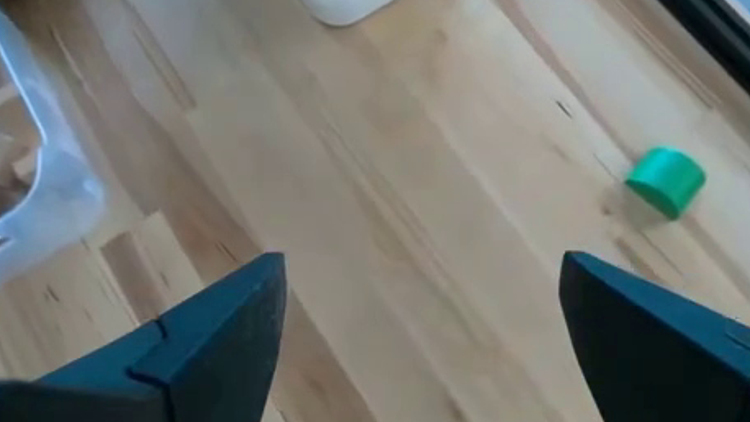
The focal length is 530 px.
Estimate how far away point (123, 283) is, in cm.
32.8
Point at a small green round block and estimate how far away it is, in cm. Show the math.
Location: (668, 179)
Edge pixels: (642, 160), (691, 197)
Span in the image = √((691 − 642)² + (197 − 160)²) = 61 px
Actual span ≈ 3.6 cm
Depth = focal length × actual span ÷ span in the image = 530 × 3.6 ÷ 61 = 31.3 cm
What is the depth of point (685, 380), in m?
0.070
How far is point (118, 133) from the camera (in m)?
0.354
